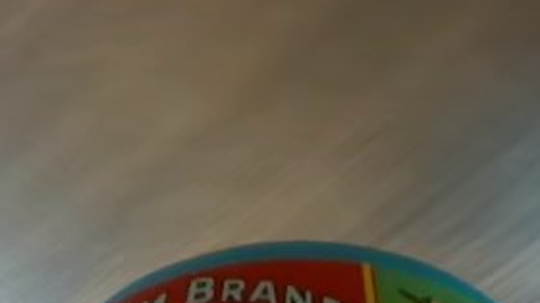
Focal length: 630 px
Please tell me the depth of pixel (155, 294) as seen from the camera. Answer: 7.5 cm
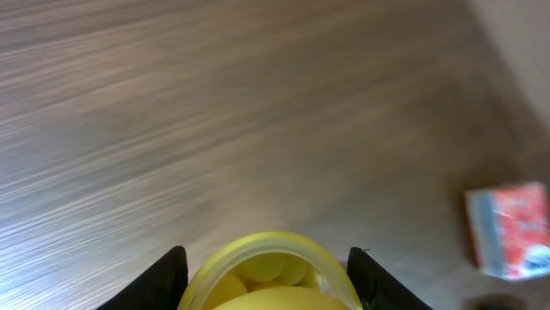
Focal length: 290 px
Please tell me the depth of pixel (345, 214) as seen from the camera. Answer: 23.4 cm
